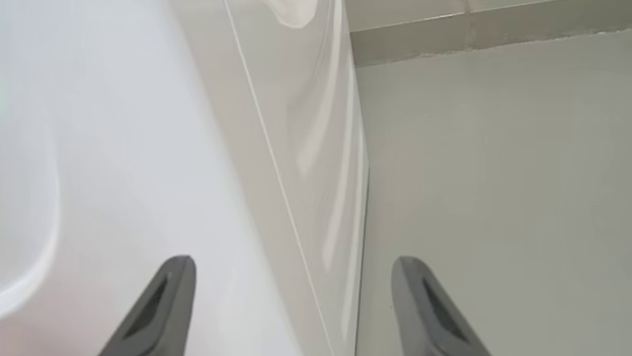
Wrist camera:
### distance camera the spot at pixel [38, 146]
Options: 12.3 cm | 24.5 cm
24.5 cm

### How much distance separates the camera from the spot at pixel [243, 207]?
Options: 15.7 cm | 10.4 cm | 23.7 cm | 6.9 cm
23.7 cm

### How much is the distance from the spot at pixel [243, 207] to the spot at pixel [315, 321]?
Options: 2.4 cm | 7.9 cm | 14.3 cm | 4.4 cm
14.3 cm

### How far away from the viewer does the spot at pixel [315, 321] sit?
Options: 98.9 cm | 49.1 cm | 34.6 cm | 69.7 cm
34.6 cm

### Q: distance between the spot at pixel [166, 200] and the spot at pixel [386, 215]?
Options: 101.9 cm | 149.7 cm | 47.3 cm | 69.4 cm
47.3 cm

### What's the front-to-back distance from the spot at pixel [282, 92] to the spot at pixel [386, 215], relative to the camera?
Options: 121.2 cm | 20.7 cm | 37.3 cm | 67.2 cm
37.3 cm

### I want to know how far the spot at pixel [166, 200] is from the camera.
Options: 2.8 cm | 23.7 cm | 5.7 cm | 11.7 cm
23.7 cm

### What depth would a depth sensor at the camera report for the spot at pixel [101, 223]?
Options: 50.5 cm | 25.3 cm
25.3 cm

